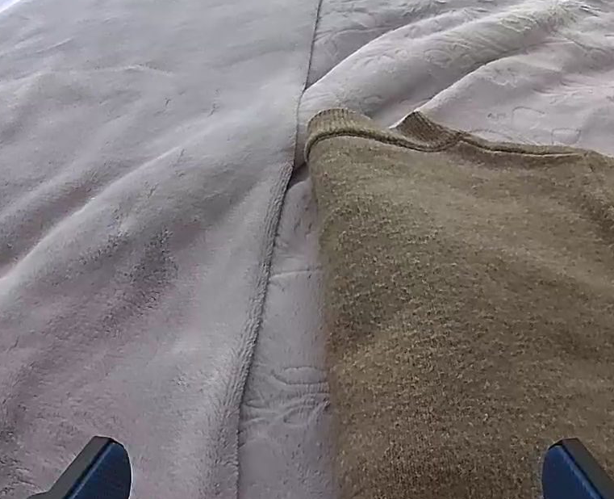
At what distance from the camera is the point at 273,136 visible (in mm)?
303

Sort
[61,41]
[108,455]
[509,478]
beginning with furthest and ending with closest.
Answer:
[61,41] > [509,478] > [108,455]

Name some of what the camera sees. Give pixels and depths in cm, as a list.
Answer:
- lilac bed blanket (7, 232): 25.7 cm
- brown knit sweater (532, 359): 16.2 cm

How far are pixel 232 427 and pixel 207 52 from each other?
30.1 centimetres

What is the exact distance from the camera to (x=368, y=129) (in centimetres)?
27.7

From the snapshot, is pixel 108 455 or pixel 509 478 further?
pixel 509 478

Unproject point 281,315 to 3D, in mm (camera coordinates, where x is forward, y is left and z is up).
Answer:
(230, 12, -30)

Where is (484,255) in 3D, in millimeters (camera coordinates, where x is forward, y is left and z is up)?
(192, -71, -2)

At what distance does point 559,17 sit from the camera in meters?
0.403

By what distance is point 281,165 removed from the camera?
11.30 inches

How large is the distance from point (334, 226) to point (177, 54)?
0.242m

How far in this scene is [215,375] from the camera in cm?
20.3

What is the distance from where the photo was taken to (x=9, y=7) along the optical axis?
43.1 cm

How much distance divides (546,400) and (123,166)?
0.262 meters

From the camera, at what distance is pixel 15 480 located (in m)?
0.171

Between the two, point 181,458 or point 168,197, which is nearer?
point 181,458

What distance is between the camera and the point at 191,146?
296mm

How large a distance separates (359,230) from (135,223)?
0.400ft
